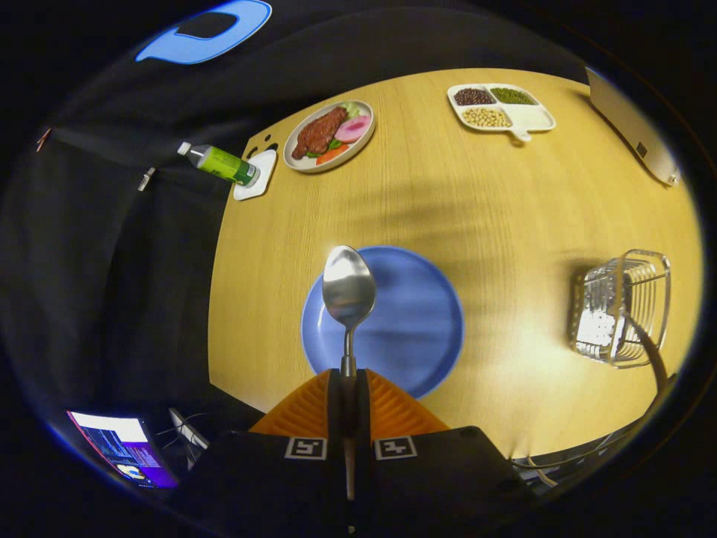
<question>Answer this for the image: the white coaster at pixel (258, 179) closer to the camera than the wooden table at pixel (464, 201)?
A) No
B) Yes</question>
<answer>A</answer>
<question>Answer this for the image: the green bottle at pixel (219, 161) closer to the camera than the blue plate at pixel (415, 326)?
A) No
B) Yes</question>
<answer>A</answer>
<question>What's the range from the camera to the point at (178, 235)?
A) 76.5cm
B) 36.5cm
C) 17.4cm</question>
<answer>A</answer>
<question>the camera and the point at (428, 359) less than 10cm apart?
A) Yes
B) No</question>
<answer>B</answer>
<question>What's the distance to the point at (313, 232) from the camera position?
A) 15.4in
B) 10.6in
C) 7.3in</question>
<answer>A</answer>
